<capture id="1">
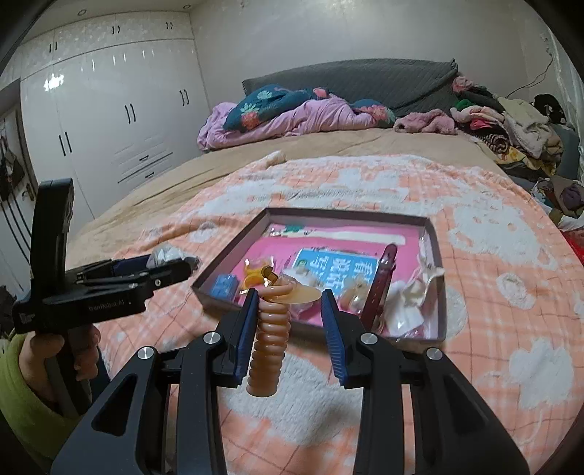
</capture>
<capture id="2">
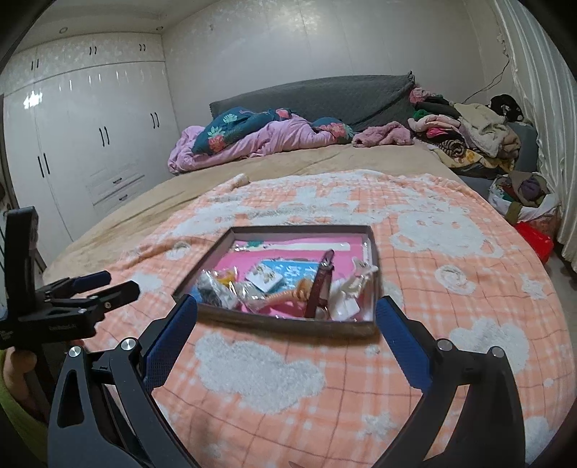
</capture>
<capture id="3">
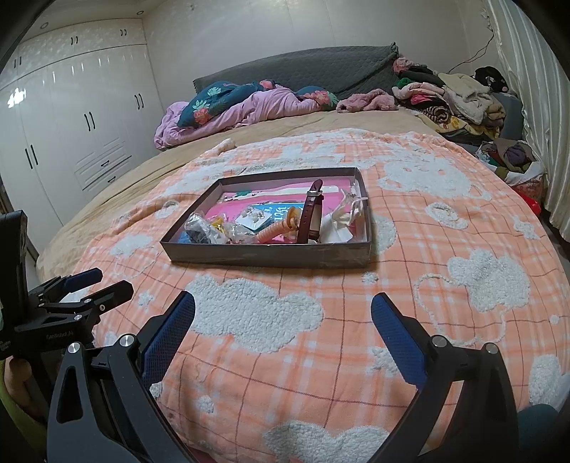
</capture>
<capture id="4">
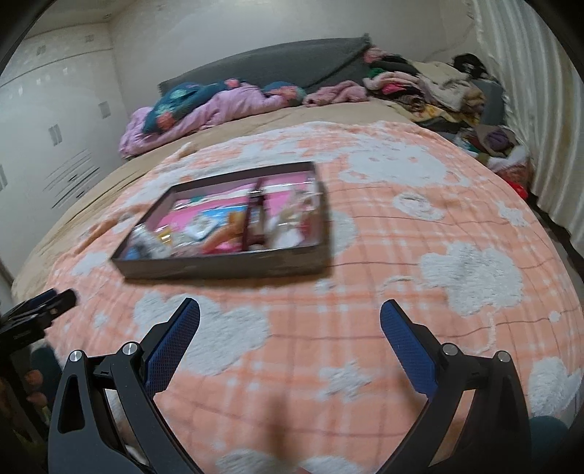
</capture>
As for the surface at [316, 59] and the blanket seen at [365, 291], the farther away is the surface at [316, 59].
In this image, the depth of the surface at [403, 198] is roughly 30 cm.
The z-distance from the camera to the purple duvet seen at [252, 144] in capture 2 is 153 cm.
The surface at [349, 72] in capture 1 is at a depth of 156 cm.
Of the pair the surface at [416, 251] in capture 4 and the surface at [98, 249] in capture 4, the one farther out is the surface at [98, 249] in capture 4.
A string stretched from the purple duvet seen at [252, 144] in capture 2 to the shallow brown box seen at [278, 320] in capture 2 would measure 152 cm.
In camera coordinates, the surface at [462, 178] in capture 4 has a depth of 32 cm.
